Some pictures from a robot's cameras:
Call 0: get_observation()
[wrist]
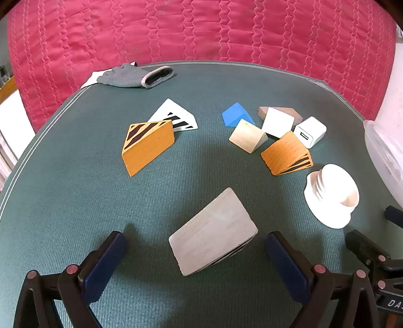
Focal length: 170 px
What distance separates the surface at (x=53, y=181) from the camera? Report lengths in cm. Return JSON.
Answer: {"value_cm": 13.8}
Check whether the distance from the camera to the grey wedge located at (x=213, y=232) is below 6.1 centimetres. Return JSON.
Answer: {"value": false}
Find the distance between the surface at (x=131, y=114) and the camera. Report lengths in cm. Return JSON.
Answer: {"value_cm": 22.1}
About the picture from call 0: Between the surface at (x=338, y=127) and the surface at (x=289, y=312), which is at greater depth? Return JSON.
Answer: {"value": "surface at (x=338, y=127)"}
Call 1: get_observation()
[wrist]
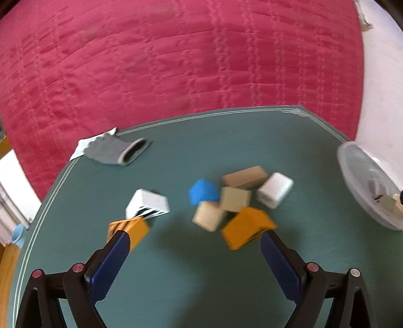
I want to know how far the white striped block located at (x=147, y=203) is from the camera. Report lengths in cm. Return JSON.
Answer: {"value_cm": 20.2}
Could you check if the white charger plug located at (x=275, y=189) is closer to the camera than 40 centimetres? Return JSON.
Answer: {"value": true}
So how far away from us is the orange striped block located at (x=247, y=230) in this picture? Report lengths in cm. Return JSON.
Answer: {"value_cm": 15.9}
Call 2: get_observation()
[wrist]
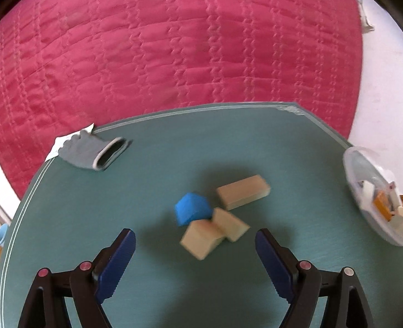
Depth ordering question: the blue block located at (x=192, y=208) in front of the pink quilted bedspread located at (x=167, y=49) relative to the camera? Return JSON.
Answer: {"value": true}
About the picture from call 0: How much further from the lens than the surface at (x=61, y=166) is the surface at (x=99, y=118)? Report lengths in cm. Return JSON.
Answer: {"value_cm": 6.7}
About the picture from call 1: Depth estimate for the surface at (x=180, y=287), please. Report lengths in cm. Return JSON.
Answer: {"value_cm": 13.3}
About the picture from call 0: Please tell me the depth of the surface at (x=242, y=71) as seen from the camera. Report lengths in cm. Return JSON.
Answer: {"value_cm": 37.3}
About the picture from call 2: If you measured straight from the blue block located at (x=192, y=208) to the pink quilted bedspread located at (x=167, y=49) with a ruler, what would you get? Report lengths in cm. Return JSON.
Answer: {"value_cm": 40.3}
